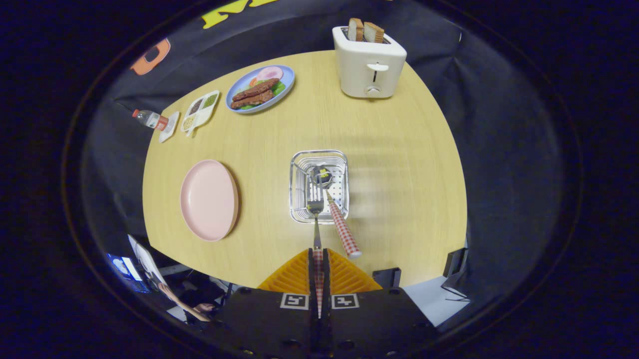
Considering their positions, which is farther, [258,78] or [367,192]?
[258,78]

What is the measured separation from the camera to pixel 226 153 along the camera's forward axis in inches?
13.17

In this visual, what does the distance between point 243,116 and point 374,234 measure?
44.1 cm

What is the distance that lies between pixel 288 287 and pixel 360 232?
227mm

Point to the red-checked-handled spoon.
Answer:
(332, 204)

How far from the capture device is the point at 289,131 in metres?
0.33

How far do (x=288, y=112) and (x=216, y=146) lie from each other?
0.692 feet

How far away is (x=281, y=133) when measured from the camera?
330 mm

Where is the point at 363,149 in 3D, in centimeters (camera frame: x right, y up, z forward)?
(7.9, 7.7, 31.0)

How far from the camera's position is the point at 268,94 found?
30.8 centimetres

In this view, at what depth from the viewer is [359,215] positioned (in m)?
0.29

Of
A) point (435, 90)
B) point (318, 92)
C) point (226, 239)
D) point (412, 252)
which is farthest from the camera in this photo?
point (435, 90)

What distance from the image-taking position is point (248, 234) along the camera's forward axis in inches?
11.83

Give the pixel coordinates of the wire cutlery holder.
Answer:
[299, 189]

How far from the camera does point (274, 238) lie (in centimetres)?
29.6

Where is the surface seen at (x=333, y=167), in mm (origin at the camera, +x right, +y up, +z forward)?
(18, 34, 297)

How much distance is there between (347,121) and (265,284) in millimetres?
346

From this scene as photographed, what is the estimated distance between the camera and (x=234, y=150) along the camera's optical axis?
13.16 inches
